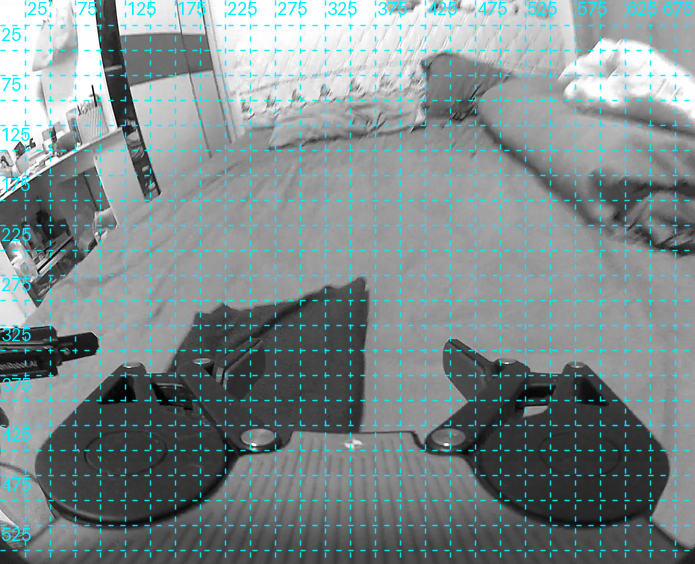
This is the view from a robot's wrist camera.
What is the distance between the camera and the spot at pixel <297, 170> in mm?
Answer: 1027 millimeters
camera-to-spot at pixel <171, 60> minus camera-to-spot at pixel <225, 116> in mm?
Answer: -542 millimeters
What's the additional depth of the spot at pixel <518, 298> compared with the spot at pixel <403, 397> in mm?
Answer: 91 millimeters
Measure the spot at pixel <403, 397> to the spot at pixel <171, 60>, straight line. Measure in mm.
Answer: 1695 millimeters
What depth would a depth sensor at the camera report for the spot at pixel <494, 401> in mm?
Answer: 68 millimeters
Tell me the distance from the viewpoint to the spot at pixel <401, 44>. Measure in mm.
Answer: 1306 millimeters
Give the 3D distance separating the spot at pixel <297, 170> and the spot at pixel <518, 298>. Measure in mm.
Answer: 845 millimeters
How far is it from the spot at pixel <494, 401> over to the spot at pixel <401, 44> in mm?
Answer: 1723 millimeters
